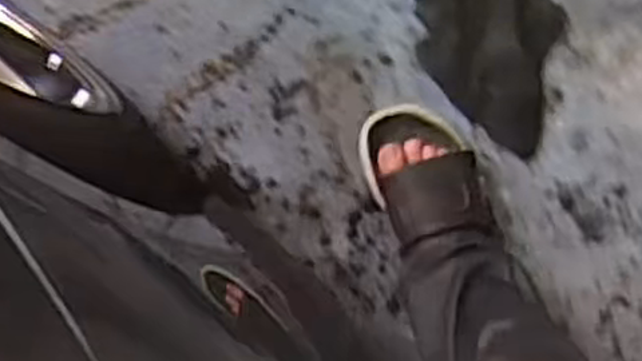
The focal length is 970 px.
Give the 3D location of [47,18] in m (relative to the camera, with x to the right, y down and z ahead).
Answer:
(-0.314, -0.187, 1.089)

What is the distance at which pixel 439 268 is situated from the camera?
97.7cm

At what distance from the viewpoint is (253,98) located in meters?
1.096

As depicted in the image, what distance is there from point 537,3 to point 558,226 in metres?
0.248

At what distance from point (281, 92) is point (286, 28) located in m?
0.072

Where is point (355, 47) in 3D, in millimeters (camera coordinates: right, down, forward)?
(38, -150, 1089)

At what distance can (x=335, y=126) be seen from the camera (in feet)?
3.598

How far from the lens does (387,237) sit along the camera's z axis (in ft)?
3.631

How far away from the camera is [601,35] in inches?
42.45

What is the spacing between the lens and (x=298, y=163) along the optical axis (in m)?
1.099

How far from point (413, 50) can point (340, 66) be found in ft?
0.274

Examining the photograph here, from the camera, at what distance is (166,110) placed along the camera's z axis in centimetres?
109.4

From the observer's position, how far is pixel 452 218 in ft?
3.411

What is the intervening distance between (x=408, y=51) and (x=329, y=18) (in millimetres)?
96

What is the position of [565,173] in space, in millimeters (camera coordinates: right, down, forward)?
(269, -9, 1090)

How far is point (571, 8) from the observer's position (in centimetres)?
108.6

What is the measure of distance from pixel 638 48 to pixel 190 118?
19.66 inches

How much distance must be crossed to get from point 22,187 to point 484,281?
0.536 m
